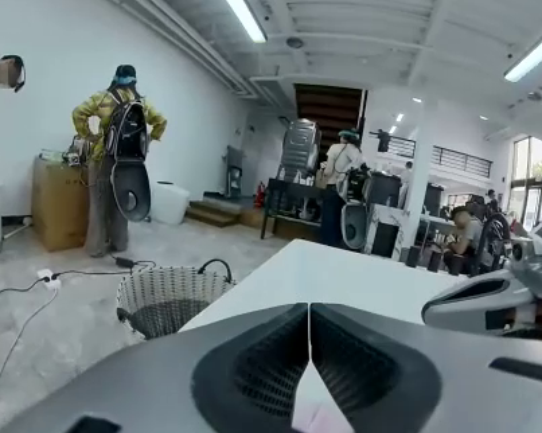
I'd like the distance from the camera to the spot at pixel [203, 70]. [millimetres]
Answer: 2925 millimetres
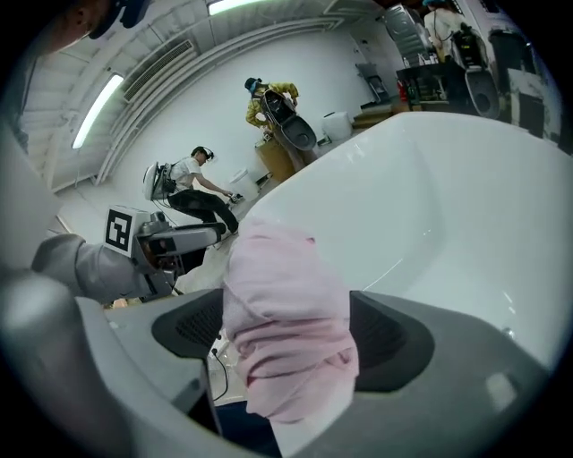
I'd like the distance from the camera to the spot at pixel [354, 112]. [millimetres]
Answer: 2380 millimetres
